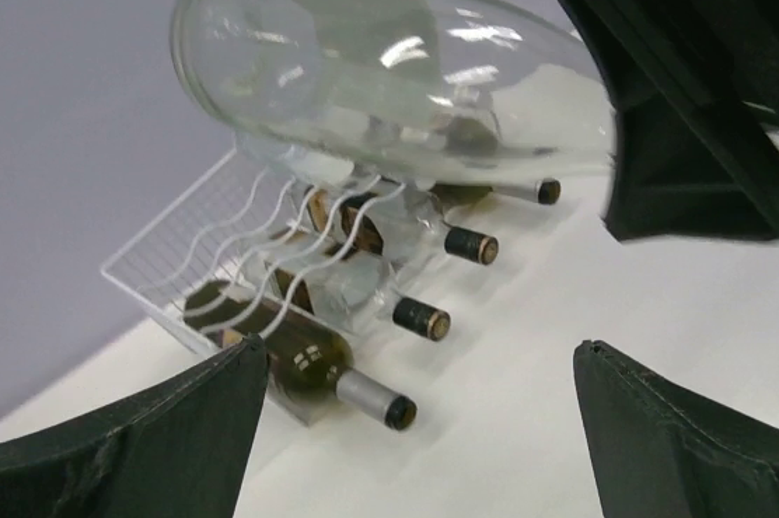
> I need the distance from the fingertips to the bottle necks near (370, 395). Report lengths in m. Use a full sentence.
The gap between the jaw tips and the bottle necks near (370, 395) is about 0.31m.
